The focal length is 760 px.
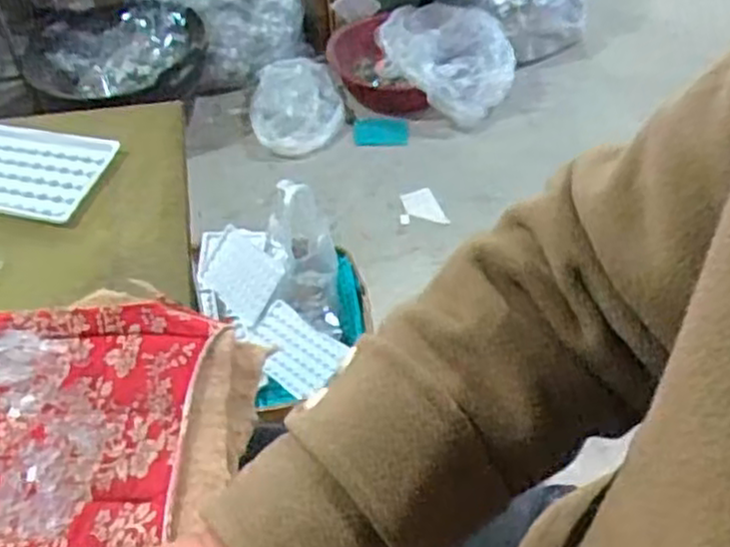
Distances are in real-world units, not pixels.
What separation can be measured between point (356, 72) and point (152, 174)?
138.0 centimetres

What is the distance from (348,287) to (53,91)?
0.948 m

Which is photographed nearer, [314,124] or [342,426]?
[342,426]

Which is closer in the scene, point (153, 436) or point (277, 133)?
point (153, 436)

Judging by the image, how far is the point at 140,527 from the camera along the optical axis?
0.355m

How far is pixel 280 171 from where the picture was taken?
1686 mm

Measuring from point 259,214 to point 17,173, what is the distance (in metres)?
1.118

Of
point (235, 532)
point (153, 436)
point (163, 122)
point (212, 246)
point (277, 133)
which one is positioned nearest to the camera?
point (235, 532)

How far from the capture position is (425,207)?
161.8 cm

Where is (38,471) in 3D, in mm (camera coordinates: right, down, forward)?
(-166, 101, 378)

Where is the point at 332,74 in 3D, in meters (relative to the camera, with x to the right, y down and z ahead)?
(-0.081, -0.484, 1.837)

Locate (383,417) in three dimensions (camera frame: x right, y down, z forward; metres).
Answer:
(0.007, 0.054, 0.285)

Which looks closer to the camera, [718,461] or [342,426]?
[718,461]

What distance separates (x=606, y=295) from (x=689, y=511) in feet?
0.392

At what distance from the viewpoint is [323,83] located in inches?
70.82

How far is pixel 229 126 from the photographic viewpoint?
71.87 inches

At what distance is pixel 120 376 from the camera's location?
0.415 m

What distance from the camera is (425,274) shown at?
146.1 cm

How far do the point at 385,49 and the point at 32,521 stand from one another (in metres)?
1.577

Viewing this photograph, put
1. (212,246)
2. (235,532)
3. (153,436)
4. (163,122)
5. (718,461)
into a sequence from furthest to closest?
1. (212,246)
2. (163,122)
3. (153,436)
4. (235,532)
5. (718,461)

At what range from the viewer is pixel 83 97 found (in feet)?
5.288

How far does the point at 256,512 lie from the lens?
0.275m

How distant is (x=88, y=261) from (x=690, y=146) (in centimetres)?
38.0
